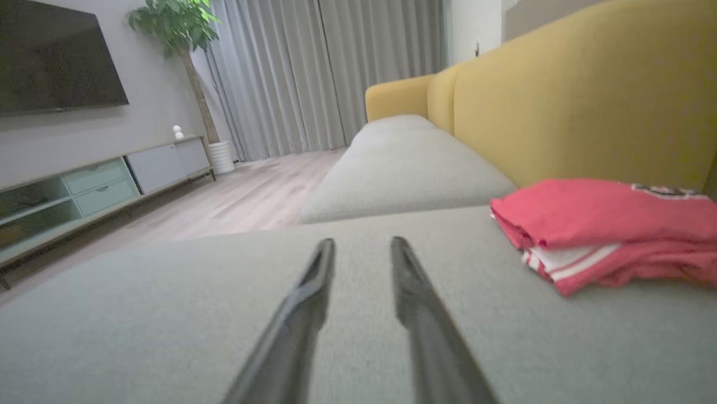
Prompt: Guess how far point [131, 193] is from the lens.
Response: About 6.6 ft

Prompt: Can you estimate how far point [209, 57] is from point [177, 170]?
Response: About 5.6 ft

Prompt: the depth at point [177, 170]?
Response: About 8.0 ft

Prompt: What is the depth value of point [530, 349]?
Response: About 0.7 ft

